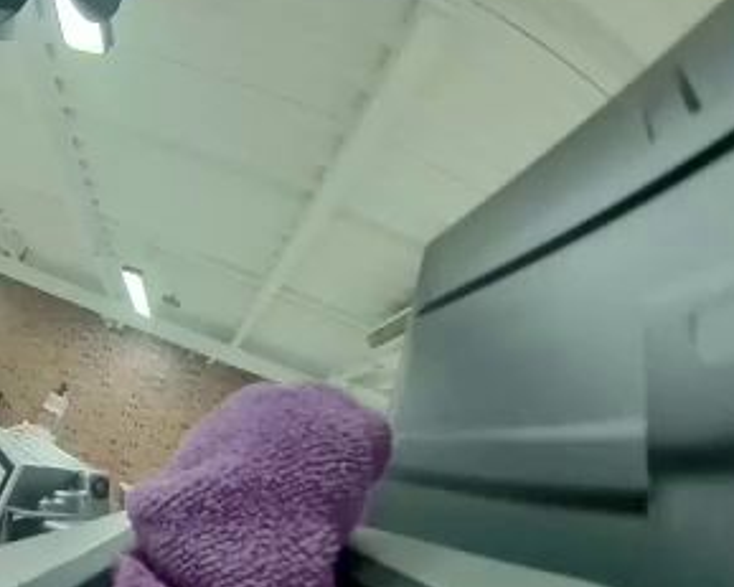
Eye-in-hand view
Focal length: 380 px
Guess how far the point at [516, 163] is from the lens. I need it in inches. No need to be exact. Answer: 73 in
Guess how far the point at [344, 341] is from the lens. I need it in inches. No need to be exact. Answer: 165 in
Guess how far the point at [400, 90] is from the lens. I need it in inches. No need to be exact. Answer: 59 in
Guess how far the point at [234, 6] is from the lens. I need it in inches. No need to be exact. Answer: 51 in
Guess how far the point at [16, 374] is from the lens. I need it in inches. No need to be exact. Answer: 120 in
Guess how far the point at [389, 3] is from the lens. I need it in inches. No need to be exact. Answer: 51 in
